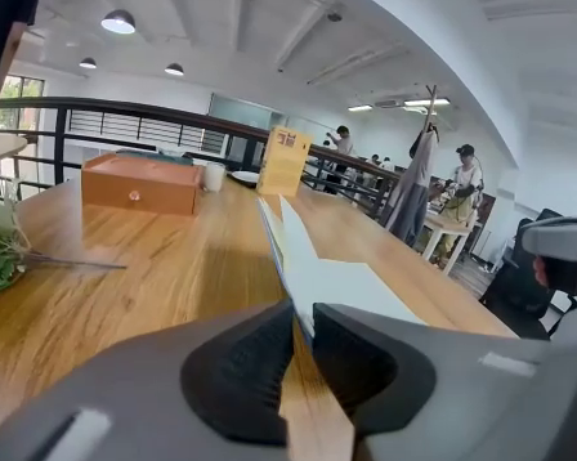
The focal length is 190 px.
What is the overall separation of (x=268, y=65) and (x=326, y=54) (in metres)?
2.00

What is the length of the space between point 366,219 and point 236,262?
0.60 meters

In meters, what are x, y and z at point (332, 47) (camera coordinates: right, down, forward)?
(0.980, -4.157, 3.189)

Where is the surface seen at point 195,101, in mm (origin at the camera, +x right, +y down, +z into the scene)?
(-2856, -3784, 4722)

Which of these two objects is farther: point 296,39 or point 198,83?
point 198,83

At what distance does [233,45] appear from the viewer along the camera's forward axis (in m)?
3.84

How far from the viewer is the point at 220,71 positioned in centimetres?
440.9

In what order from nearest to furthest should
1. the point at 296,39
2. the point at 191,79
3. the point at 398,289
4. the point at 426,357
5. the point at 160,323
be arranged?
the point at 426,357 < the point at 160,323 < the point at 398,289 < the point at 296,39 < the point at 191,79

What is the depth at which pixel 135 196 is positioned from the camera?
32.1 cm

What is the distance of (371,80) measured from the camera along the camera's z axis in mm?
3904

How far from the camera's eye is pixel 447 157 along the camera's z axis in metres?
3.69

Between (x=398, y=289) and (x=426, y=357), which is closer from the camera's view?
(x=426, y=357)

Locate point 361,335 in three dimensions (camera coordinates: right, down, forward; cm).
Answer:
(2.7, 4.1, 6.8)

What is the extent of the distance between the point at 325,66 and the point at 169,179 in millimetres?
5916

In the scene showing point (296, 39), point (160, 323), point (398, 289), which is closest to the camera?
point (160, 323)

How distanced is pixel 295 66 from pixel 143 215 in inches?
251.47

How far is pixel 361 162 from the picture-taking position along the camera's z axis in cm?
134.8

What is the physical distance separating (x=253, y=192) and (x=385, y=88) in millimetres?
5685

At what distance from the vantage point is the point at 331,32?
2.72 meters

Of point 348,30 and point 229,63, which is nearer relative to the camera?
point 348,30

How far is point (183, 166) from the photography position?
43.8 cm

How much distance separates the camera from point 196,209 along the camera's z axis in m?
0.42

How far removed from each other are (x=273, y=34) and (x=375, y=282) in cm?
563.7
